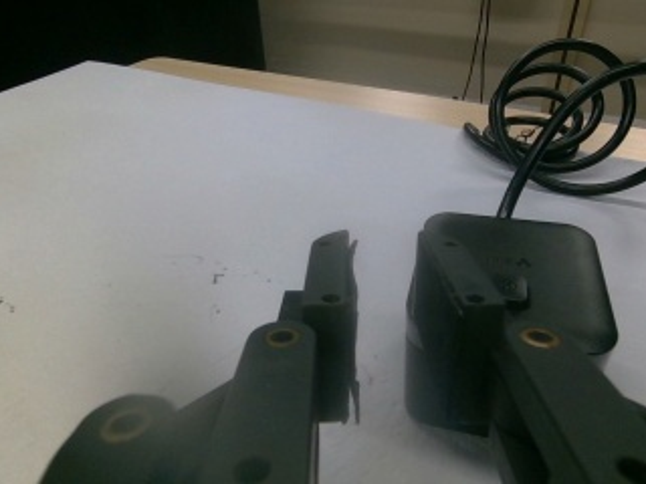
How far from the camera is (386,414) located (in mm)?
168

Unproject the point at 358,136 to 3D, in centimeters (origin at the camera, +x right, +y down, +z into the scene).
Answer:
(2.9, -8.6, 35.4)

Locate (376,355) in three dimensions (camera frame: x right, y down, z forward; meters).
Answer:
(0.023, 0.049, 0.189)

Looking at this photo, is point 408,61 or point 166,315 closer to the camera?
point 166,315

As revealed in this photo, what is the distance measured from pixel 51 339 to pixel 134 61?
38.19 inches

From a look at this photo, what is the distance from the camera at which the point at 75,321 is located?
225 millimetres

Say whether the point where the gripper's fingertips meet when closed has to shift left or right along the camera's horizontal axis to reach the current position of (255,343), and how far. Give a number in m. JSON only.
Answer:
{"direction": "left", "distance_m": 0.026}

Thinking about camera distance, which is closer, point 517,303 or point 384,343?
point 517,303

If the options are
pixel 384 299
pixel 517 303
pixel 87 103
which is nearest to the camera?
pixel 517 303

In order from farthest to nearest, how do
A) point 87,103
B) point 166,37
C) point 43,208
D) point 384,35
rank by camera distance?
1. point 384,35
2. point 166,37
3. point 87,103
4. point 43,208

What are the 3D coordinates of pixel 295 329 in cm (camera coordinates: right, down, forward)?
(-0.5, 1.5, 7.7)

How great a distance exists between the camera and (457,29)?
1291 mm

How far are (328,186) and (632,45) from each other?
4.044 feet

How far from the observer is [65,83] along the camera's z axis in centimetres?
54.0

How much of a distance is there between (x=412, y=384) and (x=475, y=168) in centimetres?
19.3

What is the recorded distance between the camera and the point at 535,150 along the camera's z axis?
8.17 inches

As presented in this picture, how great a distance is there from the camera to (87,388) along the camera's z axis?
193mm

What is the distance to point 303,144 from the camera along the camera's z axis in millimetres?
353

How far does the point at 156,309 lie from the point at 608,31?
1.354 metres

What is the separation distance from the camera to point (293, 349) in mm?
72

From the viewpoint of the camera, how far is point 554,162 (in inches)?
11.22

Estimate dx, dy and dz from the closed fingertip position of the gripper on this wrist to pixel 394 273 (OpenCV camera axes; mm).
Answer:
(23, 10, 116)

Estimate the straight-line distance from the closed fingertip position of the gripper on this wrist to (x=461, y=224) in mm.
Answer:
64

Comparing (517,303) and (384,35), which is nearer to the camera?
(517,303)

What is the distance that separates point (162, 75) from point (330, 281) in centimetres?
51.8

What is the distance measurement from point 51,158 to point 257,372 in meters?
0.392

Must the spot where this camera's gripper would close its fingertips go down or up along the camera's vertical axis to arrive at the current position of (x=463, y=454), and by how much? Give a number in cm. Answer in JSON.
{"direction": "down", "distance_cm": 6.9}
